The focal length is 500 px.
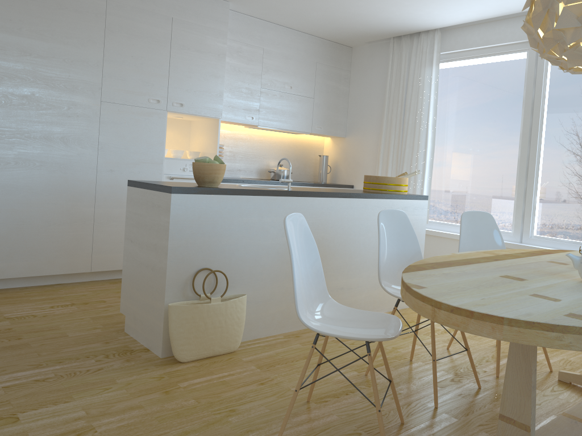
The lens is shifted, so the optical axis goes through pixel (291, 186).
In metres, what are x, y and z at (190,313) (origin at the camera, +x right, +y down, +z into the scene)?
(-0.54, 0.69, 2.72)

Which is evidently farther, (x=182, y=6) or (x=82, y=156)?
(x=182, y=6)

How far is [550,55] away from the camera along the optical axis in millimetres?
2202

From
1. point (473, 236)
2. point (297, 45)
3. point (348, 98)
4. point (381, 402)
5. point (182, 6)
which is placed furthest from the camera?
point (348, 98)

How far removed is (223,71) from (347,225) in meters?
2.22

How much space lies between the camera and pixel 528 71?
4772 millimetres

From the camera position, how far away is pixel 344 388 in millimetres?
2544

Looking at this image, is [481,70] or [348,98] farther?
[348,98]

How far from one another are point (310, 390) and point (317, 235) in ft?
4.23

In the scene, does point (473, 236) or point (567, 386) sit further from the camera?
point (473, 236)

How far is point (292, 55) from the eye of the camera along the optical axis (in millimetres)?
5804

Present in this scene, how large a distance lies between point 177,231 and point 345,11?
10.5 feet

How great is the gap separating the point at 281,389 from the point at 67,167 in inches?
105

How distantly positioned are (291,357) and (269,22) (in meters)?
3.85

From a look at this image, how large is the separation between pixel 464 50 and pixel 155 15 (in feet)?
10.3

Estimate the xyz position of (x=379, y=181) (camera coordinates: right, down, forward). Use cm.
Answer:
(74, -4, 417)

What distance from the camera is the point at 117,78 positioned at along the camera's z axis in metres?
4.31

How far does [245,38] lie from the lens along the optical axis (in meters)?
5.37

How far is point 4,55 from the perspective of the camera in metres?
3.75

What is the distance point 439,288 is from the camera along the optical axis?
5.50 ft

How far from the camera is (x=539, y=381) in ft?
9.27

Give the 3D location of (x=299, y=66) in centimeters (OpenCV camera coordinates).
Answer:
(10, -141, 588)

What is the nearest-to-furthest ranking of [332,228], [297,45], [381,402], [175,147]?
[381,402]
[332,228]
[175,147]
[297,45]
